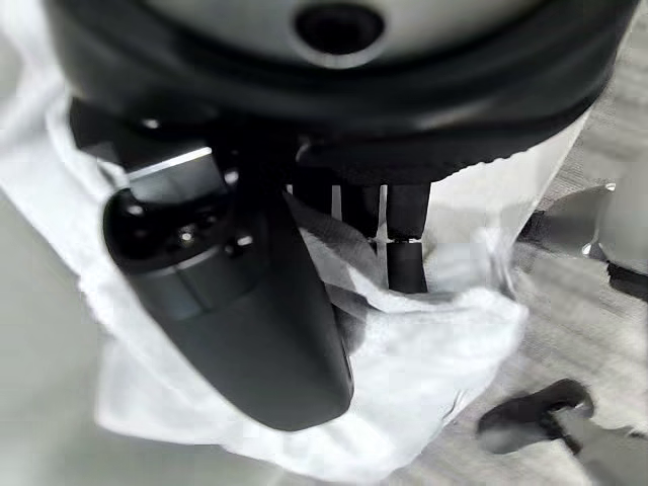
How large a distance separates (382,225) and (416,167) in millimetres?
49

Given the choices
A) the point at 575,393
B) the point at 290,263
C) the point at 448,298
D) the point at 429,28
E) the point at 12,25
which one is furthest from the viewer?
the point at 575,393

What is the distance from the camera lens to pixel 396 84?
0.159 feet

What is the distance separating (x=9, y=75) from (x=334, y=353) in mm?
247

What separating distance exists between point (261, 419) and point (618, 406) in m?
0.806

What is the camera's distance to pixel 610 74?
64 millimetres

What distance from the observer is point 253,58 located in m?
0.048

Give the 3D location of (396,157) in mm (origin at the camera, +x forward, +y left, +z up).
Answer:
(64, -15, 20)

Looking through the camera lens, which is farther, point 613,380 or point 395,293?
point 613,380

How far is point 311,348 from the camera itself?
2.92 inches

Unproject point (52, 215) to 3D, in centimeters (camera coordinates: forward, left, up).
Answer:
(12.2, 10.9, 1.5)

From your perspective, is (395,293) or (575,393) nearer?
(395,293)

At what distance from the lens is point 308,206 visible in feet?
0.362

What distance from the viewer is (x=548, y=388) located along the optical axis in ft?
1.958

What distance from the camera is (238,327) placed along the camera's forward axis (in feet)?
0.199

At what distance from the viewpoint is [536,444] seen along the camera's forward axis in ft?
1.955

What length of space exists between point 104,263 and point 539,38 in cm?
14.4
